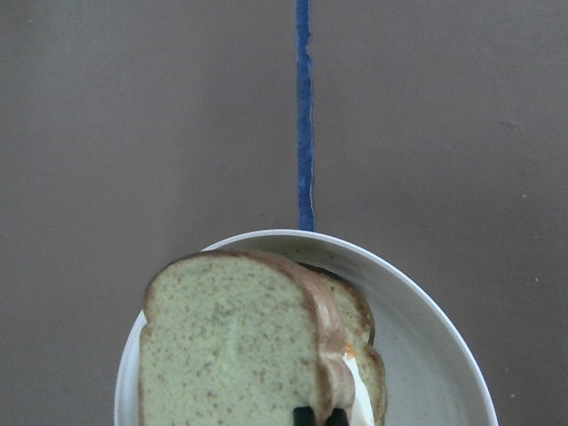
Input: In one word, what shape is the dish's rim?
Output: round
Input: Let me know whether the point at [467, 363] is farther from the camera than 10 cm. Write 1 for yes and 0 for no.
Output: 1
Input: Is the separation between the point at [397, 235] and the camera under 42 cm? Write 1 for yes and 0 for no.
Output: 1
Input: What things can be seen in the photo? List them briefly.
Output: bread slices, white filling, plate, blue strip, gripper tips
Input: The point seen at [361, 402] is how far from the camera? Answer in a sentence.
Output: In this image, the depth of the point seen at [361, 402] is roughly 16.0 cm.
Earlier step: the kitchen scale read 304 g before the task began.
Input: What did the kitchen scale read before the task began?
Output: 304 g
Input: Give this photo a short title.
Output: Sandwich Being Assembled
